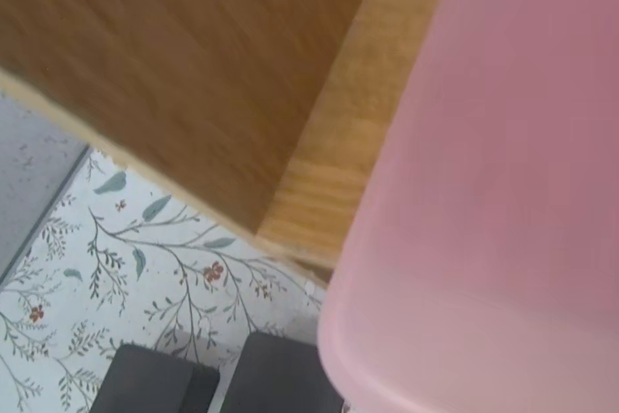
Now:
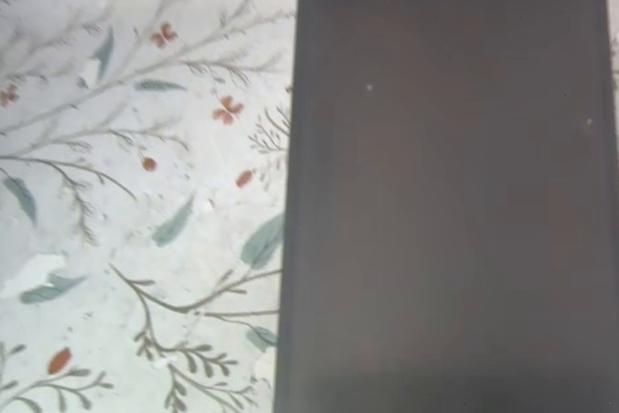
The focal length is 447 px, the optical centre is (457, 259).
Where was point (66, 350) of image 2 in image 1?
out of view
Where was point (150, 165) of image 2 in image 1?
out of view
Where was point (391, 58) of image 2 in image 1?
out of view
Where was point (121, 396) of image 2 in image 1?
out of view
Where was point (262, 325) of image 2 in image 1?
out of view
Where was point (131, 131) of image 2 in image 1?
out of view
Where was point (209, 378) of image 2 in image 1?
out of view
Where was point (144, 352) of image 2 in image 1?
out of view
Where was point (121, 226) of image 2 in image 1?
out of view
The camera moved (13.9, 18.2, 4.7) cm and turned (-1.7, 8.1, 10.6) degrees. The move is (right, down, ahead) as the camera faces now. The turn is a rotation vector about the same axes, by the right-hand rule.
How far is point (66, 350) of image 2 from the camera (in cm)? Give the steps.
In image 1: out of view, so can't triangulate
Depth by eye: about 18.7 cm
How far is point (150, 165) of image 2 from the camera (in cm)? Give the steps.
In image 1: out of view, so can't triangulate
Depth by eye: about 20.9 cm
